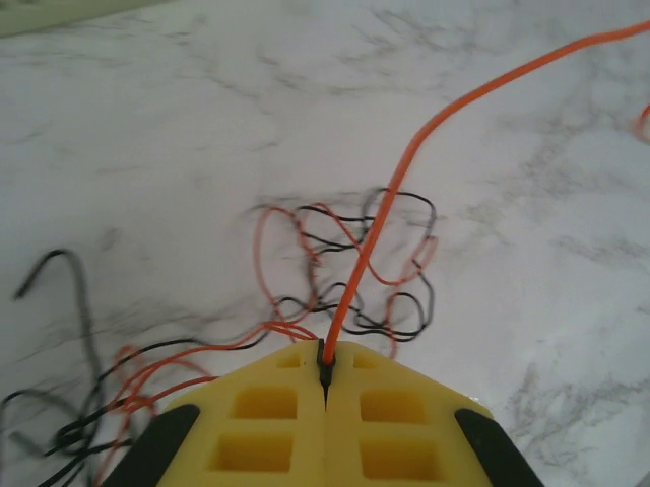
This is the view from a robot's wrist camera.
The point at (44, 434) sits 18cm from the camera.
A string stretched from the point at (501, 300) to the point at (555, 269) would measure 5cm.
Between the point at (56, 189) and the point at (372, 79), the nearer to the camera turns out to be the point at (56, 189).
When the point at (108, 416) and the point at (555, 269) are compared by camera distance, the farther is the point at (555, 269).
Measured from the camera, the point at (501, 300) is 26cm away.
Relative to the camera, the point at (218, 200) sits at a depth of 23cm.
